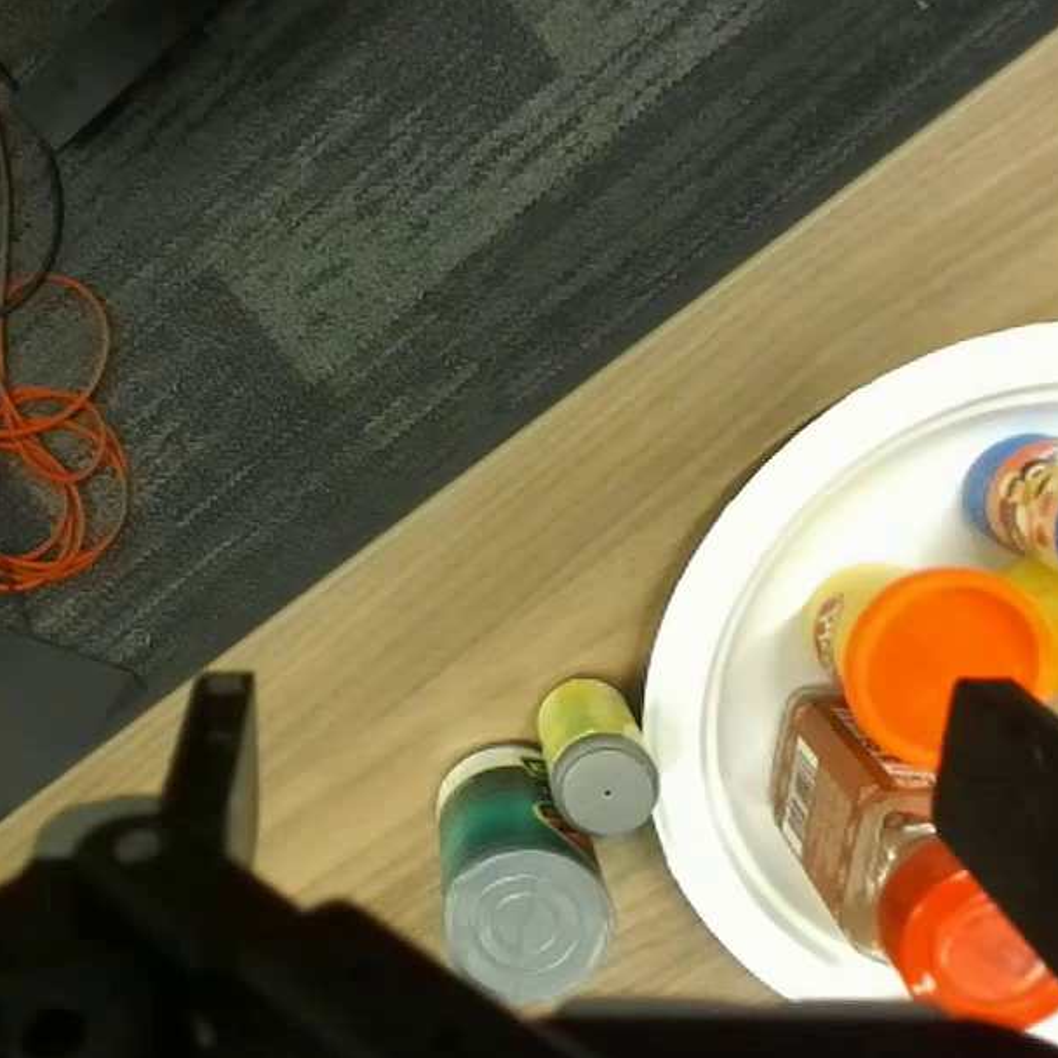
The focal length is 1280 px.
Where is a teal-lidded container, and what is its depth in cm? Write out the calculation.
Location: (522, 886)
Endpoints: (442, 878), (597, 868)
Span in pixels = √((597 − 442)² + (878 − 868)²) = 155 px
True span ≈ 4.0 cm
Depth = focal length × true span / span in pixels = 1280 × 4.0 / 155 = 33.0 cm
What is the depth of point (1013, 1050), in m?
0.093
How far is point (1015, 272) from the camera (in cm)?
34.8
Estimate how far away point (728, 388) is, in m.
0.359
